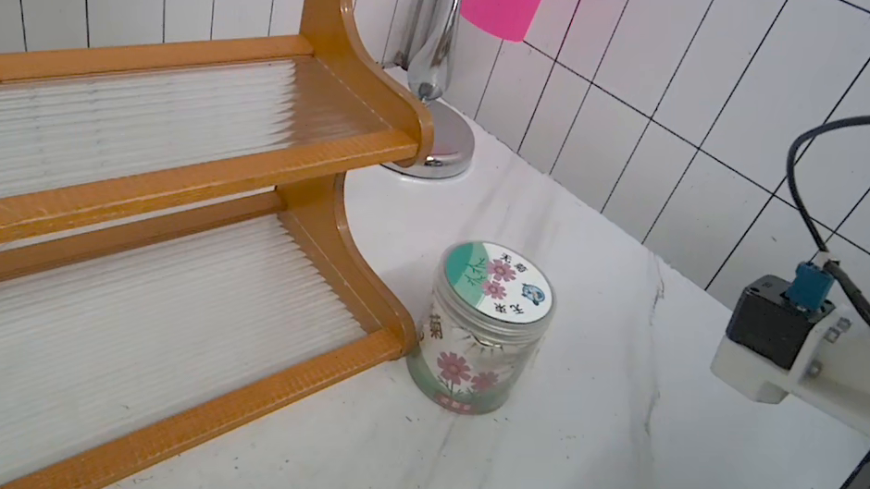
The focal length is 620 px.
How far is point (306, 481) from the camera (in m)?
0.374
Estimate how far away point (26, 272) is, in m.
0.435
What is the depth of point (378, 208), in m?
0.597
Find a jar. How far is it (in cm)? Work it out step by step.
Position in the image: (490, 317)
Endpoints: (451, 409), (511, 251)
Apparent size = √((511 - 451)² + (409 - 251)²) = 169 px
Actual size ≈ 11.1 cm
Depth = focal length × actual size / apparent size = 620 × 11.1 / 169 = 40.7 cm
